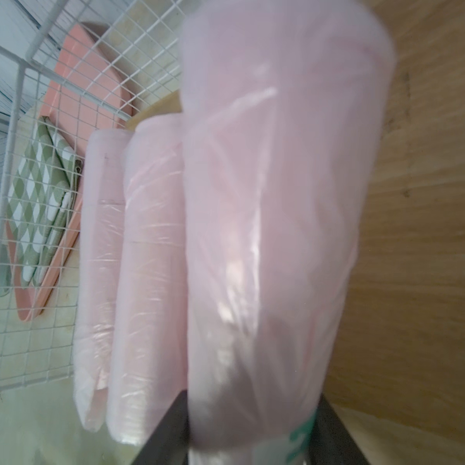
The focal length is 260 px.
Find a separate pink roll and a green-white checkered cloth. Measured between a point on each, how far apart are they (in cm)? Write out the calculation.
Separate pink roll: at (100, 235), depth ≈ 14.0 cm
Green-white checkered cloth: at (28, 207), depth ≈ 34.8 cm
Offset across the image ≈ 22.2 cm
Depth offset = 34.8 - 14.0 = 20.8 cm
Distance = √(offset across the image² + depth offset²) = √(22.2² + 20.8²) = 30.4 cm
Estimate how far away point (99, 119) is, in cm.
27.0
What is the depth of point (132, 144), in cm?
12.0
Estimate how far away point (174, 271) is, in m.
0.103
